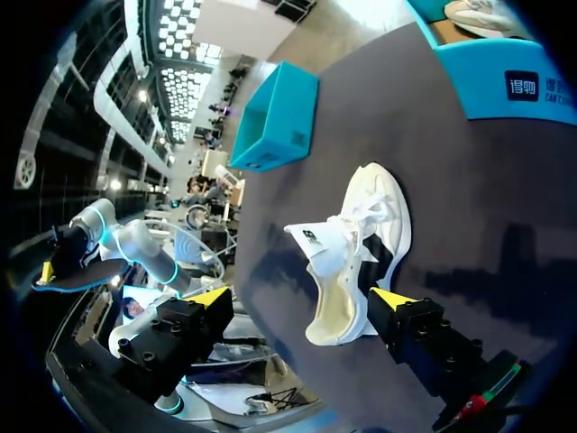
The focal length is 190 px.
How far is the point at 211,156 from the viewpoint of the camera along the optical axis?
2492 millimetres

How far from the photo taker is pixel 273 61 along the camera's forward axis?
3.286 metres

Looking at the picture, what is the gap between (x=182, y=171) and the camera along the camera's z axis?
238.99 inches

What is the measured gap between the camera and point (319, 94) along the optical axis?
48.8 centimetres

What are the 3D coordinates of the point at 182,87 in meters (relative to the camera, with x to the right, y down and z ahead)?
(-4.149, -4.697, 4.441)

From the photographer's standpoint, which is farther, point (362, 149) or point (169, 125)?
point (169, 125)

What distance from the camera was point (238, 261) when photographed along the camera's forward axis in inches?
37.45

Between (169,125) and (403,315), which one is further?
(169,125)

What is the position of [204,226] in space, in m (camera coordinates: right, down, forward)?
(-1.643, 0.087, 2.939)

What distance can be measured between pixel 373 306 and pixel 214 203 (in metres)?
3.888

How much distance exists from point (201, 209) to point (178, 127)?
5430 mm

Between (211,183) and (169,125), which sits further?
(169,125)

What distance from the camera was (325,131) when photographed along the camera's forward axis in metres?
0.453

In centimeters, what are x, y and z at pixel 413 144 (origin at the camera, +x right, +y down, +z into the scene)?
(18.5, -12.6, 25.3)

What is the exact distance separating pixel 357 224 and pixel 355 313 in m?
0.118

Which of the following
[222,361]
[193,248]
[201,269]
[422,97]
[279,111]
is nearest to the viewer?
[422,97]

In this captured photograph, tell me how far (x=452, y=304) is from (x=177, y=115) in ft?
27.591

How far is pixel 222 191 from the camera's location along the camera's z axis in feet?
10.834

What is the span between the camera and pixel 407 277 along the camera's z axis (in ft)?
0.815

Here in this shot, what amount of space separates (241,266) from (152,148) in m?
7.836

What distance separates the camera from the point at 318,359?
14.71 inches

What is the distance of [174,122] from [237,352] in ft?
25.758

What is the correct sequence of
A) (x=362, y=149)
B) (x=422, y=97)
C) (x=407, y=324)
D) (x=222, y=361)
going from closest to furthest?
(x=407, y=324), (x=422, y=97), (x=362, y=149), (x=222, y=361)
